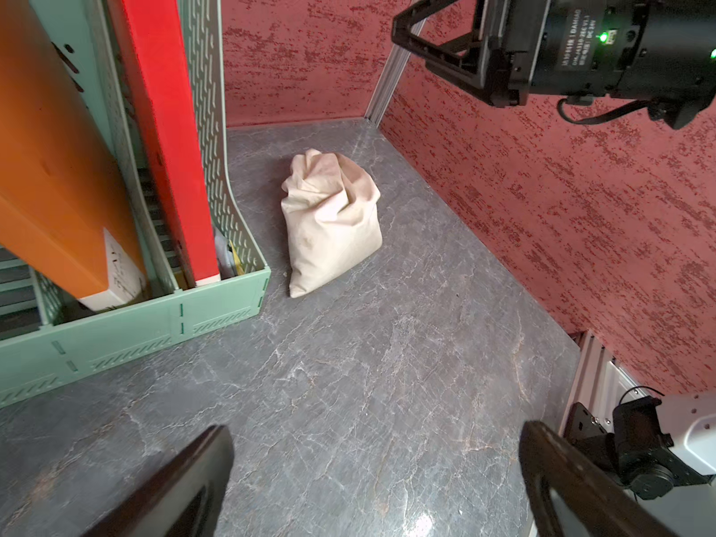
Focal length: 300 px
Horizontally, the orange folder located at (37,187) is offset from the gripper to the left.
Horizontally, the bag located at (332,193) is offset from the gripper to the left.
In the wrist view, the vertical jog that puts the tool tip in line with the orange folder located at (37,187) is 4.7 cm up.
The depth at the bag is 40.0 cm.
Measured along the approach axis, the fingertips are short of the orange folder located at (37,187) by 11.6 cm.
